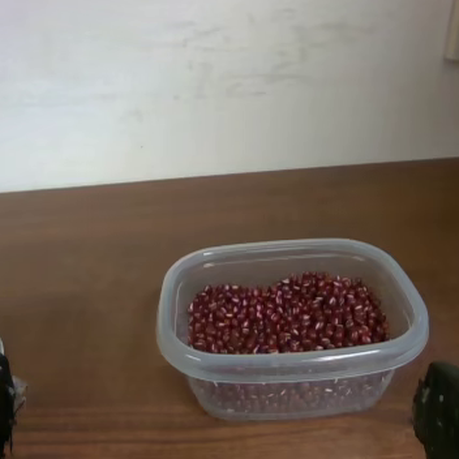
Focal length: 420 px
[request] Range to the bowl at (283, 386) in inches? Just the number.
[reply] 9.5
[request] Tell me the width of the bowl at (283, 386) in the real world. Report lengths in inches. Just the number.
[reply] 6.1
